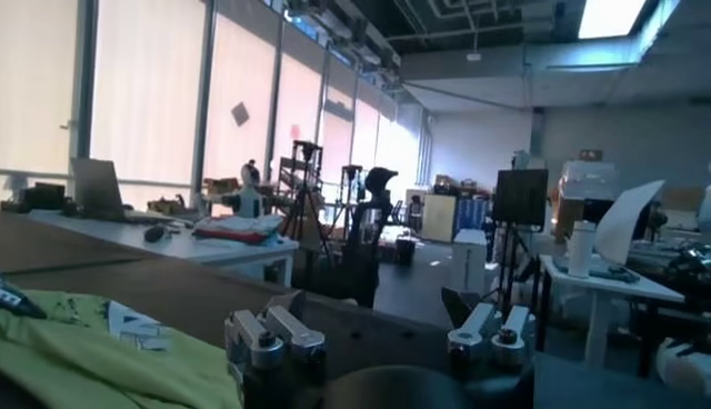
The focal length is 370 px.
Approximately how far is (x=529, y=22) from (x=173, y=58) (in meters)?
4.910

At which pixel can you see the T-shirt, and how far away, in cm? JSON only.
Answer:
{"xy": [89, 357], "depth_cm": 38.5}

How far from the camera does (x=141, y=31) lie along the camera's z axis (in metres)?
3.695

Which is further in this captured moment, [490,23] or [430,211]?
[430,211]

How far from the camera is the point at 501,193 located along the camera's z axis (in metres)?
2.288

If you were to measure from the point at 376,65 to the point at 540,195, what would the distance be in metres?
5.952

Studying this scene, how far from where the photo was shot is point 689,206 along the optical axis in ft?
20.376

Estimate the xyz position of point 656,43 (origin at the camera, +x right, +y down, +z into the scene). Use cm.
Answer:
(385.4, -214.7, 467.2)

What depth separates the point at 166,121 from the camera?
160.41 inches

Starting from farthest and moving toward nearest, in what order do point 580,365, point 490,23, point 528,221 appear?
point 490,23 > point 528,221 > point 580,365

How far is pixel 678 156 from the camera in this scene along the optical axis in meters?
6.426

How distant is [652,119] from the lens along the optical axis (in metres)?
6.597

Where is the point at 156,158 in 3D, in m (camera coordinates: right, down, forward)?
(-2.239, -0.580, 4.038)

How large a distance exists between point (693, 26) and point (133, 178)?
652.4 centimetres

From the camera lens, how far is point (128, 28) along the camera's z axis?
3.589 metres

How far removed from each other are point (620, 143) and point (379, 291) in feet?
19.491

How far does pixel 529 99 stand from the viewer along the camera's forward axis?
23.673ft
